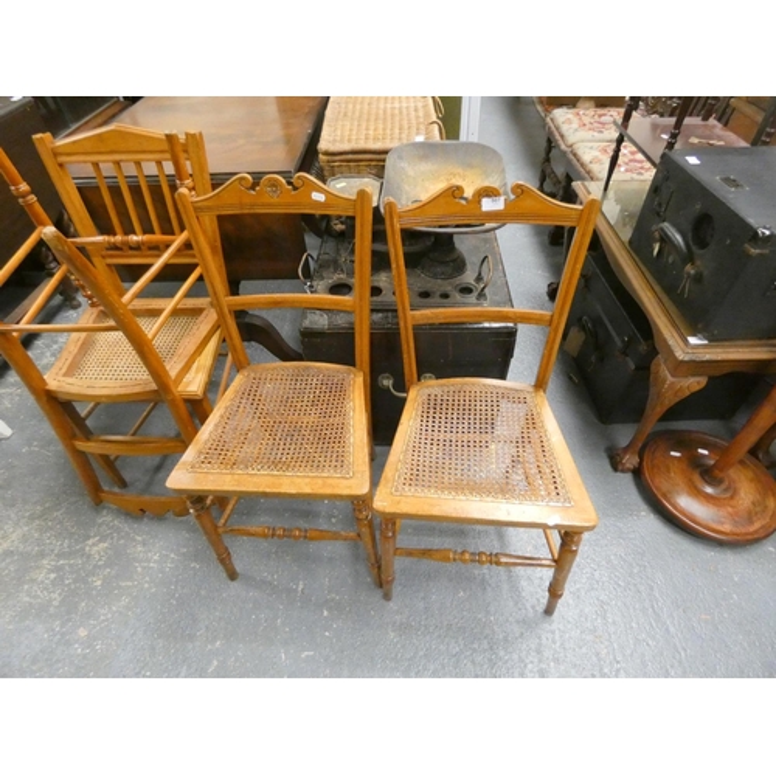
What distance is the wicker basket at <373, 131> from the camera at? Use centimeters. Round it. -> 190 cm
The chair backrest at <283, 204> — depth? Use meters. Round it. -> 1.12 m
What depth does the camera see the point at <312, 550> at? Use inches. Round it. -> 58 in
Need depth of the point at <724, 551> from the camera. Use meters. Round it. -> 1.43 m
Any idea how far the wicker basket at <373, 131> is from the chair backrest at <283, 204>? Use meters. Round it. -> 0.96 m
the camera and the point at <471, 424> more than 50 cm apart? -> Yep
